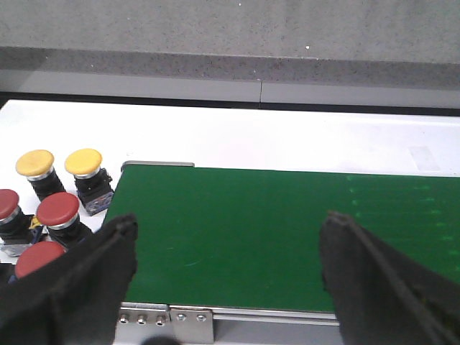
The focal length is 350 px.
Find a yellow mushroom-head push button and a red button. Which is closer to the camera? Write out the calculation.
Yellow mushroom-head push button: pixel (95, 192), depth ~ 40.0 cm
Red button: pixel (42, 253), depth ~ 29.8 cm
Compare the depths: 29.8 < 40.0
Answer: red button
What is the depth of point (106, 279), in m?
0.092
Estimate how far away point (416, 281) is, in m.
0.074
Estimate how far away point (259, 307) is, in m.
0.274
